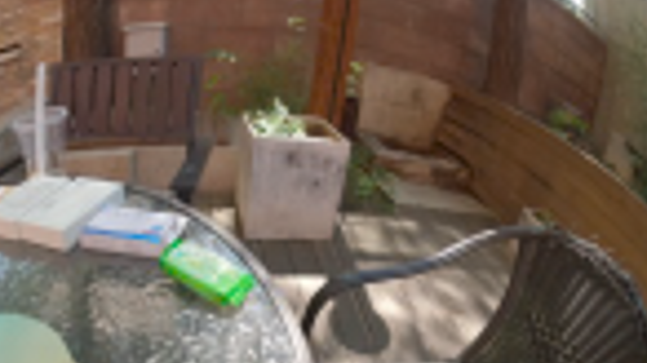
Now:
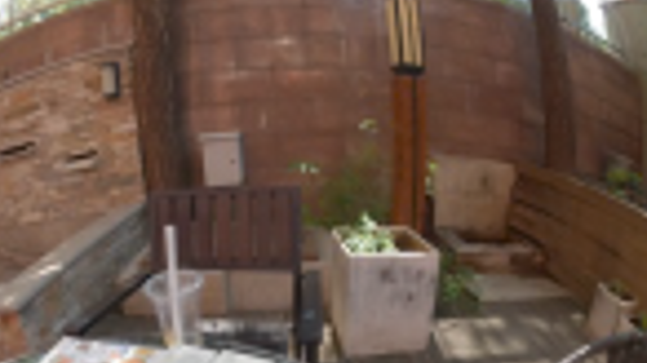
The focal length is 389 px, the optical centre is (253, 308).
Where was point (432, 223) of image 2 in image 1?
[354, 125]
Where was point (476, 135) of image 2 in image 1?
[413, 51]
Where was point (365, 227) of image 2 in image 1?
[276, 112]
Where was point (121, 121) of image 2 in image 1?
[49, 14]
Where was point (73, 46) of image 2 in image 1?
out of view
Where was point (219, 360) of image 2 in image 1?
[70, 185]
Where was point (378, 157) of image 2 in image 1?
[306, 57]
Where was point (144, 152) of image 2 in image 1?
[66, 42]
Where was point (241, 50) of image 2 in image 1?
out of view
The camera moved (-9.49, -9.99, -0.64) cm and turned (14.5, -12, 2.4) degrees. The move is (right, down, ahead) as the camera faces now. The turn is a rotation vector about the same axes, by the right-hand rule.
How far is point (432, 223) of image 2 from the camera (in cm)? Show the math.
Same point in image 1: (354, 125)
Lens distortion: too large to triangulate
Depth ≈ 302.5 cm
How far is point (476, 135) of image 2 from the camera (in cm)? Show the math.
Same point in image 1: (413, 51)
Lens distortion: too large to triangulate
Depth ≈ 276.8 cm
